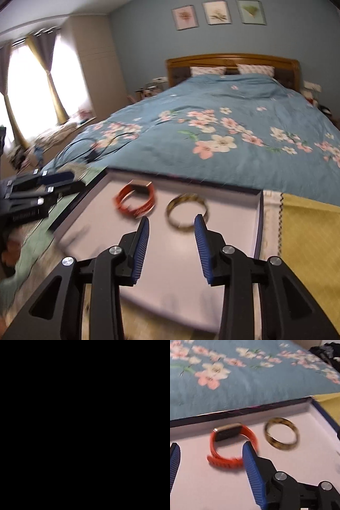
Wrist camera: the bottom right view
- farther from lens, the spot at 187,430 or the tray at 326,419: The tray at 326,419
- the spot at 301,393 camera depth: 52.6 cm
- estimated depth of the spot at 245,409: 24.8 cm
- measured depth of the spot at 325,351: 148.7 cm
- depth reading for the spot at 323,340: 171.3 cm
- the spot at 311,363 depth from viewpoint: 79.1 cm
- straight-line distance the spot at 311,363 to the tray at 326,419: 61.0 cm
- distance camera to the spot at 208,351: 64.4 cm
